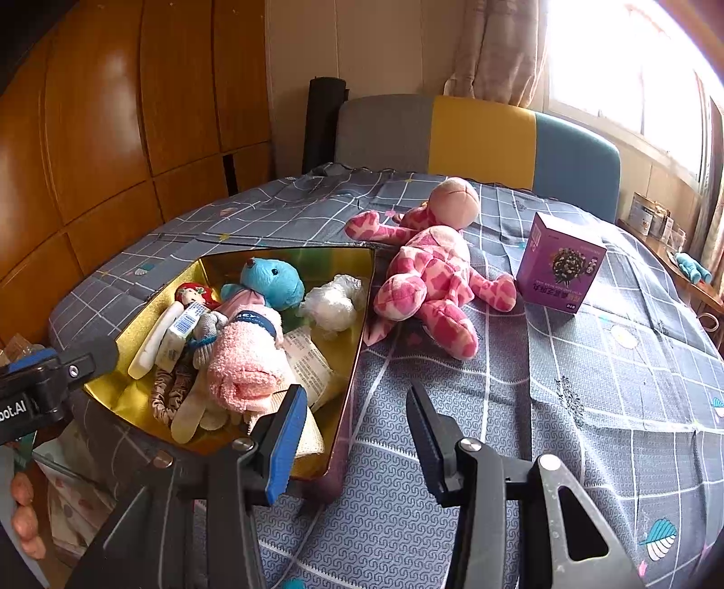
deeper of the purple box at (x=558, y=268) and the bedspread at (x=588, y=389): The purple box
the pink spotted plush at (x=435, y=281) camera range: 26.5 cm
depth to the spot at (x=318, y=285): 36.3 cm
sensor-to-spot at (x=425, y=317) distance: 26.5 cm
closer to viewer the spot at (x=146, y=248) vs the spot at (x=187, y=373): The spot at (x=187, y=373)
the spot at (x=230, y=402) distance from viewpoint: 15.7 cm
